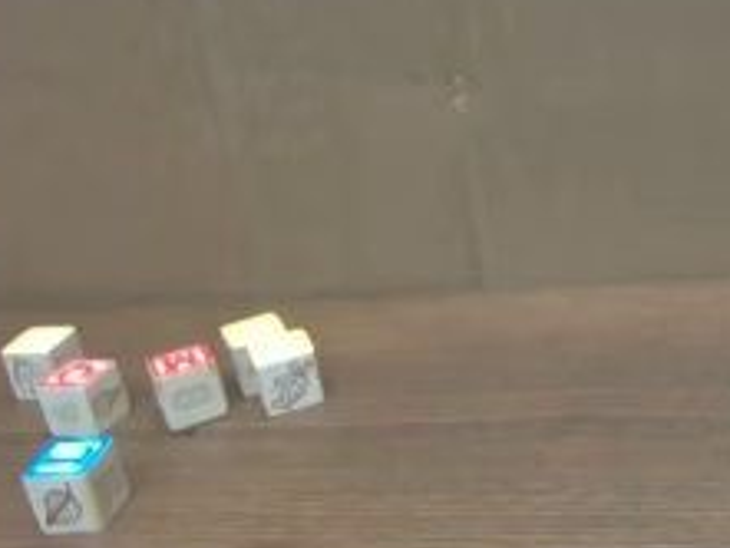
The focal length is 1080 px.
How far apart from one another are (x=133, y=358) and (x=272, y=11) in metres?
0.217

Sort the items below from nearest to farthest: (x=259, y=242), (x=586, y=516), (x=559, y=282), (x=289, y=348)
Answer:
(x=586, y=516) → (x=289, y=348) → (x=559, y=282) → (x=259, y=242)

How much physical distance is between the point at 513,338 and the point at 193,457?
180 mm

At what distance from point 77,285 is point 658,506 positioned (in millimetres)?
464

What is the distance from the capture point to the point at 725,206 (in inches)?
23.09

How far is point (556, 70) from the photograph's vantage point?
1.928 feet

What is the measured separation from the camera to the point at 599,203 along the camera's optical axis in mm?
610

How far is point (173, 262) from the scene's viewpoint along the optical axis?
0.720 m

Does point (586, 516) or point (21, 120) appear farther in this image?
point (21, 120)

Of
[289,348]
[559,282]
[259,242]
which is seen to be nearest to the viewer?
[289,348]

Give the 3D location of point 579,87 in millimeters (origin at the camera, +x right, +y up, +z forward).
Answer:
(120, 103, 588)

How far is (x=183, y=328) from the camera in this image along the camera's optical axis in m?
0.687

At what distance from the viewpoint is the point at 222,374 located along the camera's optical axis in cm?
60.7

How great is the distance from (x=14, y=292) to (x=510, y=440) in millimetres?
423

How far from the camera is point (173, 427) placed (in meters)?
0.553

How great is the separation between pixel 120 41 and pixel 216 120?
7.1cm

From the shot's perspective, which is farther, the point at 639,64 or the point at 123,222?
the point at 123,222

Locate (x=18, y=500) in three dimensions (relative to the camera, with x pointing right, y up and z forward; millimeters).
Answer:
(-159, -107, 524)

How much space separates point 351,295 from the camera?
0.683 metres

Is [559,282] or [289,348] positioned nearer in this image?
[289,348]

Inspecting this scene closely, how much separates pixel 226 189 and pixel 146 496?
0.782 ft

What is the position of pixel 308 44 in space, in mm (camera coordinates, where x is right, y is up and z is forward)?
(-29, 130, 629)

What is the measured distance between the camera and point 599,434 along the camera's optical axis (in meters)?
0.475
